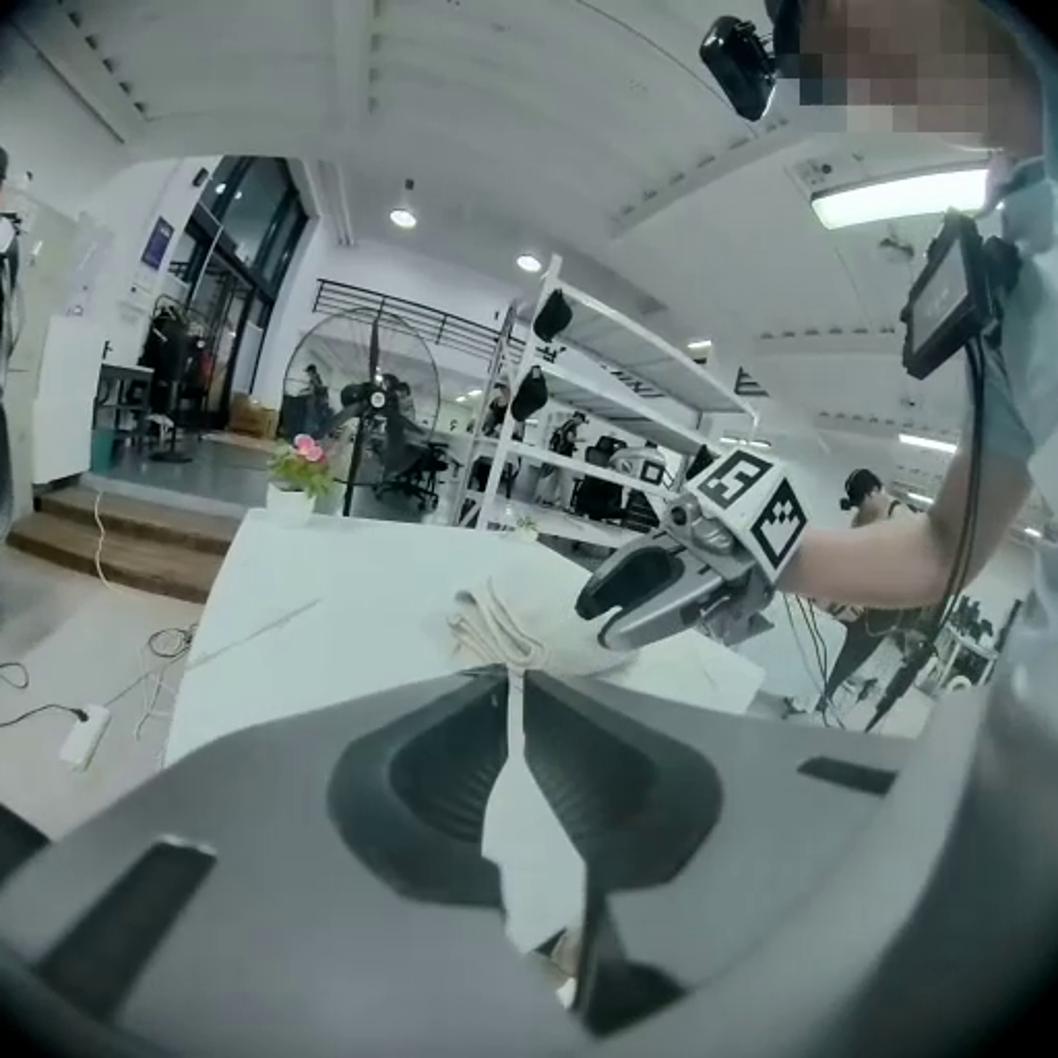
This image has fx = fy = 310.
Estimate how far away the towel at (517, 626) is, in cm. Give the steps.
Real size ≈ 22.0 cm
Edges: (457, 599), (609, 669)
Size in pixels = √((609 − 457)² + (669 − 599)²) = 167 px
Distance from the camera = focal length × real size / size in pixels = 310 × 22.0 / 167 = 40.8 cm
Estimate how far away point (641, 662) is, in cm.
37.9
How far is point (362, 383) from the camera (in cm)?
121.1
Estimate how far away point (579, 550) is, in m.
2.903
